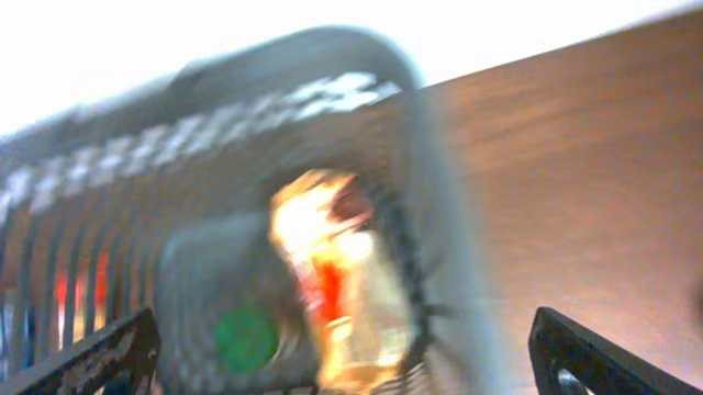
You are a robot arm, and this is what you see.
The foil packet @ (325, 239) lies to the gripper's left.
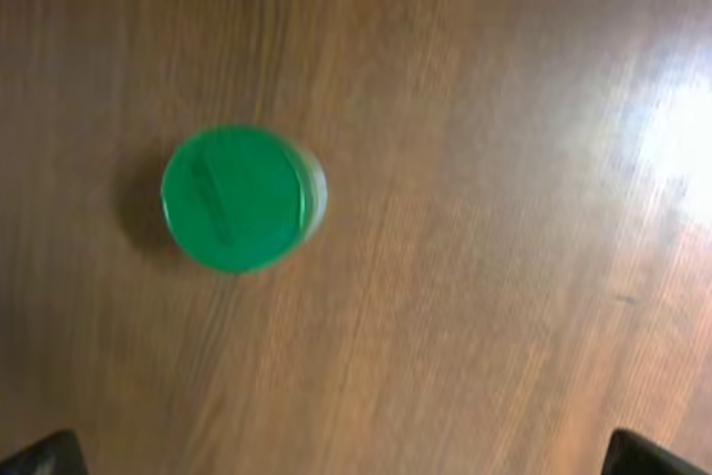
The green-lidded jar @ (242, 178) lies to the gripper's left.
